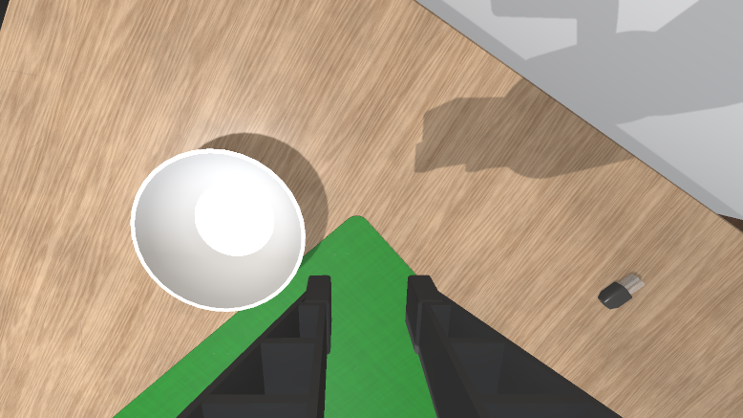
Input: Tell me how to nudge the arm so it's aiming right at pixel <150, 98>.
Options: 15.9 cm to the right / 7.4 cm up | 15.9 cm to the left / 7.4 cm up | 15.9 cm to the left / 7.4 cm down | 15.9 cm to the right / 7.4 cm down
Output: 15.9 cm to the left / 7.4 cm up
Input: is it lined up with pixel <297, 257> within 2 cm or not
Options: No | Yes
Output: No
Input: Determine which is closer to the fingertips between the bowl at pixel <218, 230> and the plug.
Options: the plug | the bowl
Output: the bowl
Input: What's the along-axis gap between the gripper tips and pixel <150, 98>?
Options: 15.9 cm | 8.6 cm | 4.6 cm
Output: 15.9 cm
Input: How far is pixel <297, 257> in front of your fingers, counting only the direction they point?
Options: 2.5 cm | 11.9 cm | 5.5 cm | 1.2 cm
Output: 11.9 cm
